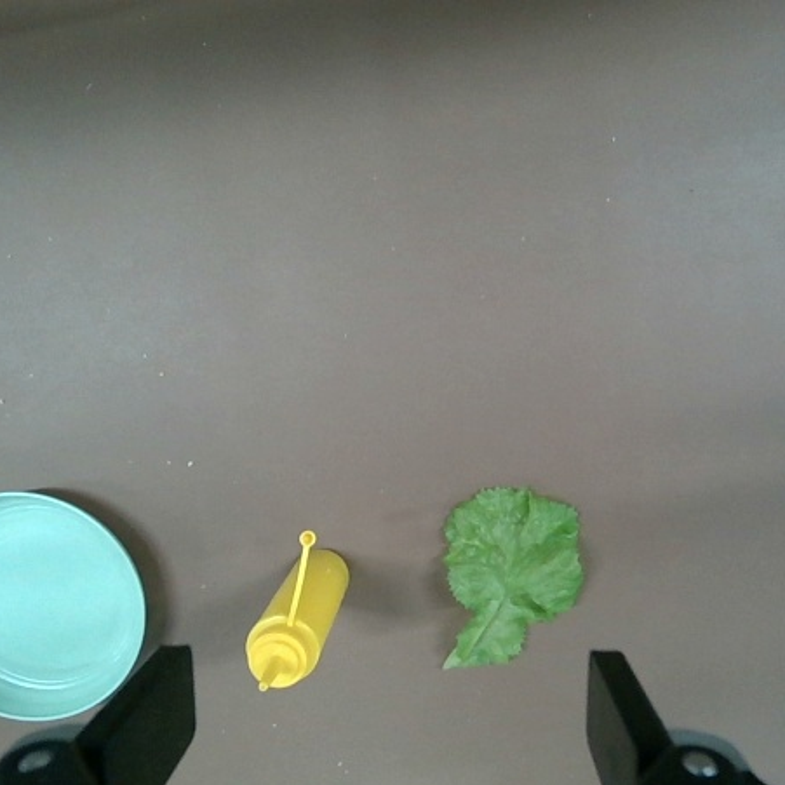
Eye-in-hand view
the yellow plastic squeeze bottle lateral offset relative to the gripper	left: 3.3 in
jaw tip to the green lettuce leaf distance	15.8 in
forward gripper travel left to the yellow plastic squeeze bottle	9.8 in
